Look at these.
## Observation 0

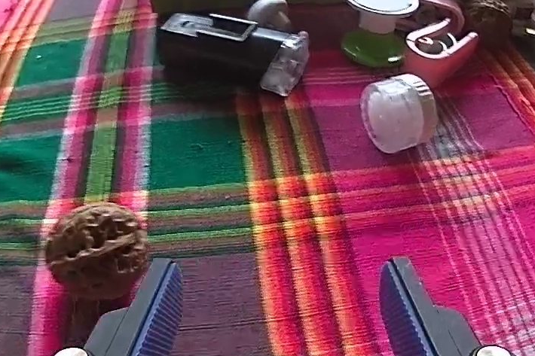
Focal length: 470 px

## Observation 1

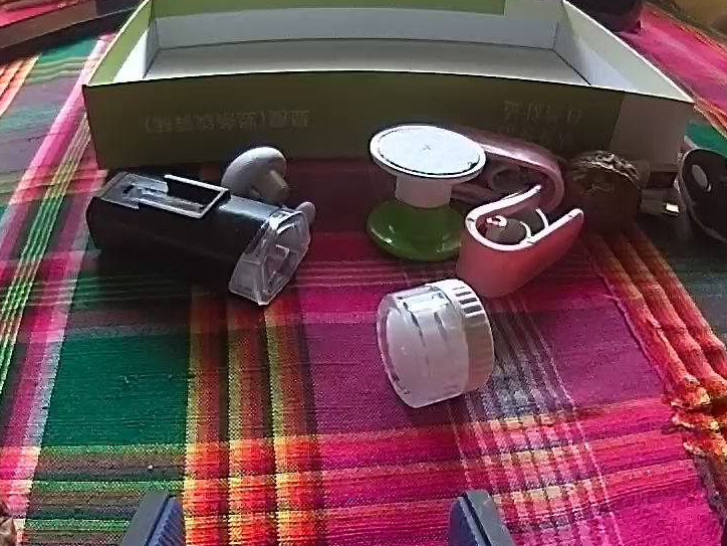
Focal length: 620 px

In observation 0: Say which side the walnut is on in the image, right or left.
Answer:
right
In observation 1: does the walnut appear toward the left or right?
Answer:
right
